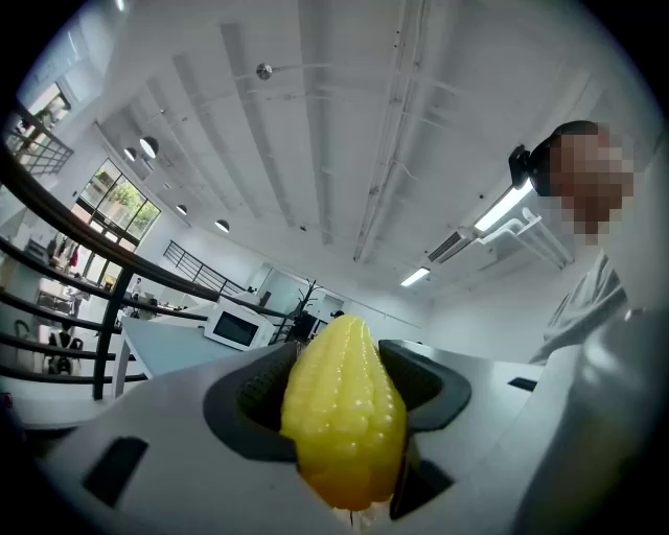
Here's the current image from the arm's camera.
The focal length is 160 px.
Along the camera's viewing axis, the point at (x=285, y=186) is 366 cm out.
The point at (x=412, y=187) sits 219 cm from the camera.
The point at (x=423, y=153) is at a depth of 165 cm.
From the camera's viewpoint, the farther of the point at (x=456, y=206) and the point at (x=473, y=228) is the point at (x=456, y=206).
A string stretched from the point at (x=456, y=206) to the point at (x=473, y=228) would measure 50 cm.
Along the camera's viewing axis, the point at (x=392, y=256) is 412 cm out.
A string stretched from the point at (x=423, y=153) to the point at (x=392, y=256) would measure 278 cm.
